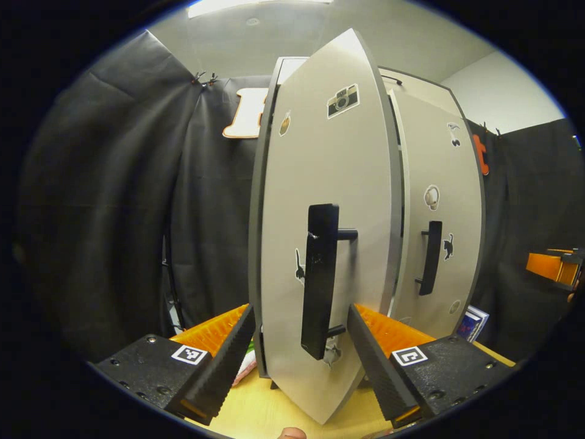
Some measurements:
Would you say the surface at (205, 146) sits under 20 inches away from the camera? no
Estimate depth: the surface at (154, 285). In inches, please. about 21.0 inches
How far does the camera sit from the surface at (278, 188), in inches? about 11.4 inches
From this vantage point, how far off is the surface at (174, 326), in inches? about 23.8 inches
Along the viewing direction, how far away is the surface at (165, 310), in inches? about 22.7 inches
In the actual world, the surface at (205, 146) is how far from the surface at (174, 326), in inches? about 34.5 inches
